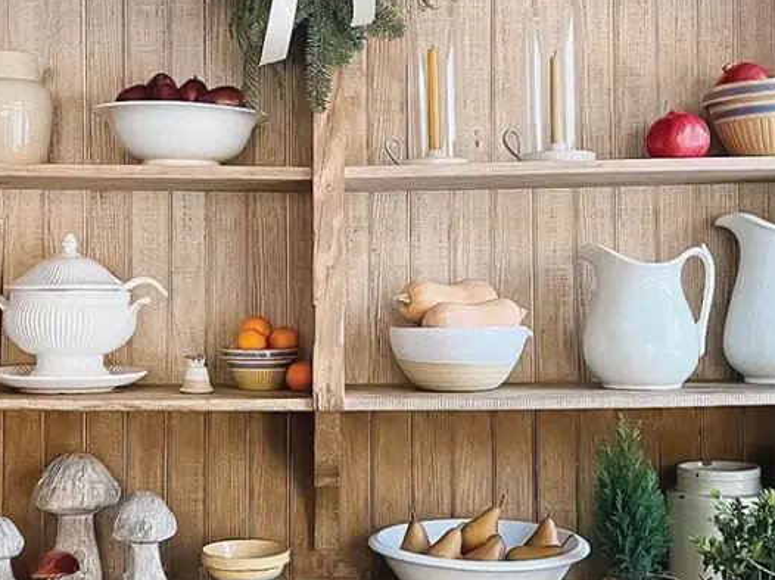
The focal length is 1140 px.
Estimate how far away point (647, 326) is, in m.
1.980
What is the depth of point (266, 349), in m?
2.029
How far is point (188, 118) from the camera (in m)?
1.968
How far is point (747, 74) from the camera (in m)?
1.994
